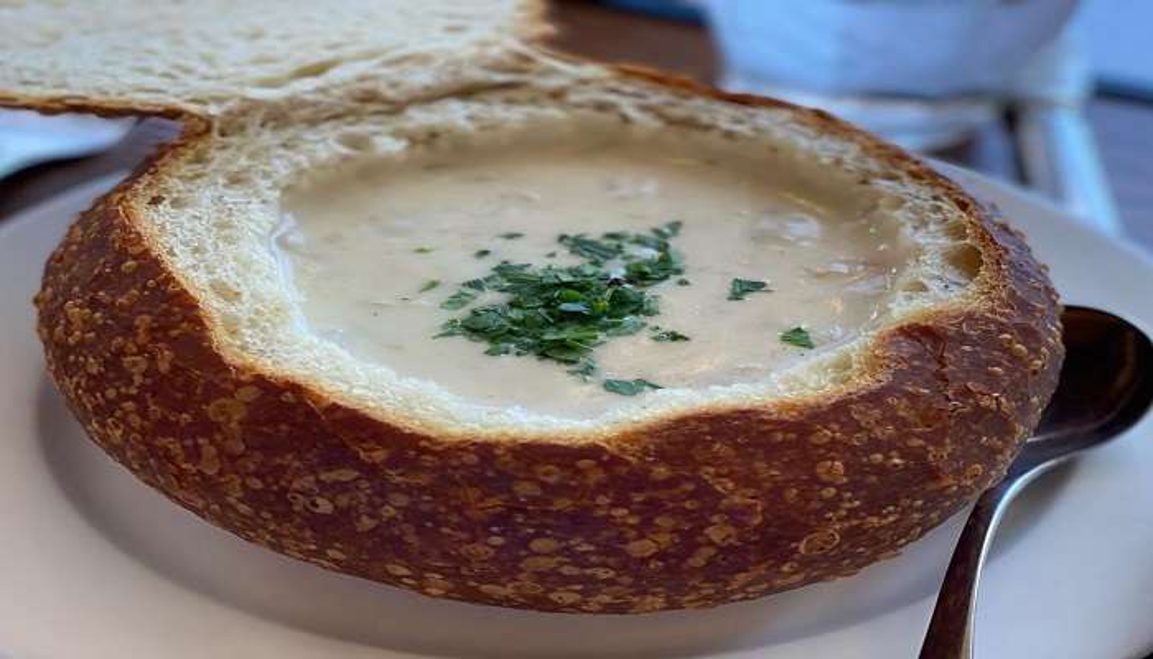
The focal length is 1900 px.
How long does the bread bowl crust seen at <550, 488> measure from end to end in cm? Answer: 14.0
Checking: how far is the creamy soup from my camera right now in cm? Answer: 36.5
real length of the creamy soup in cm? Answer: 11.2
